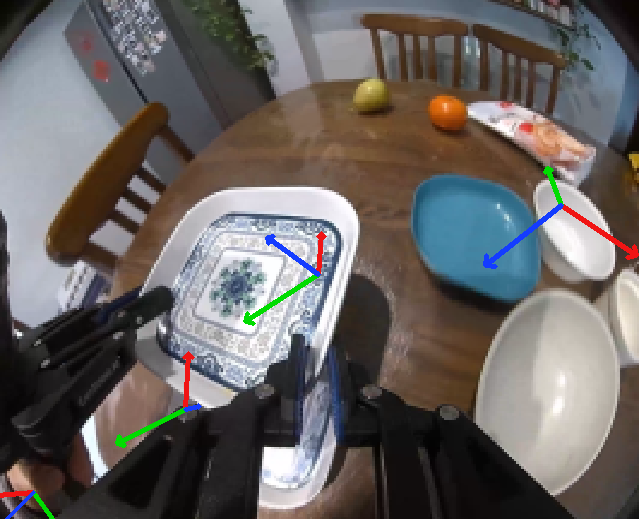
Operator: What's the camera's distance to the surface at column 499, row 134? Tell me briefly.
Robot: The depth is 29.2 centimeters.
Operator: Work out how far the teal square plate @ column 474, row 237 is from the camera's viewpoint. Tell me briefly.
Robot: Roughly 21.1 centimeters.
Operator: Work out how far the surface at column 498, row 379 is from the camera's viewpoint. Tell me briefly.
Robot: Around 13.2 centimeters.
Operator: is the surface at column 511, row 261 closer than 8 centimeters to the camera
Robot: no
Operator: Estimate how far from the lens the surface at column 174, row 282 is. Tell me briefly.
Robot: 17.4 centimeters, roughly.
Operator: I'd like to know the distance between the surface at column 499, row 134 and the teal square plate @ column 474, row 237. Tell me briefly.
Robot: About 23.7 centimeters.
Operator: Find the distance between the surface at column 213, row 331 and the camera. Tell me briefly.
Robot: 14.8 centimeters or so.
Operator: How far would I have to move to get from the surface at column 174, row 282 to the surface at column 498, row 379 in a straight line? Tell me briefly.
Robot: Somewhere around 25.2 centimeters.
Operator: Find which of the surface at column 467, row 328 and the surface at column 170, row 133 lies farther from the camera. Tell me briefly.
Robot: The more distant is the surface at column 170, row 133.
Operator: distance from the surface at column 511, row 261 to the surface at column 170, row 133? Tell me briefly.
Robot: Roughly 68.4 centimeters.
